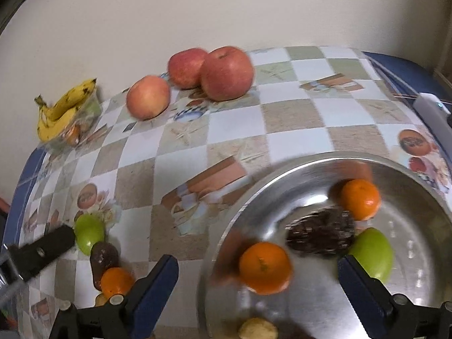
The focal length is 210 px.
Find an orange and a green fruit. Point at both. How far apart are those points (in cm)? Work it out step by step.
Orange: pixel (266, 268), depth ≈ 13.3 cm
Green fruit: pixel (373, 254), depth ≈ 12.4 cm
Difference across the image ≈ 7.6 cm
Depth difference = 13.3 − 12.4 = 0.9 cm
Total distance = √(difference across the image² + depth difference²) = √(7.6² + 0.9²) = 7.7 cm
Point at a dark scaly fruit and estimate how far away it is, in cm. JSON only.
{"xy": [321, 231], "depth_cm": 14.2}
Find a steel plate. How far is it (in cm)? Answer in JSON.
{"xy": [324, 161], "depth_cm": 16.4}
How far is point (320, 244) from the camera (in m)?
0.146
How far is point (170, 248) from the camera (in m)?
0.180
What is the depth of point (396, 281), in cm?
14.1
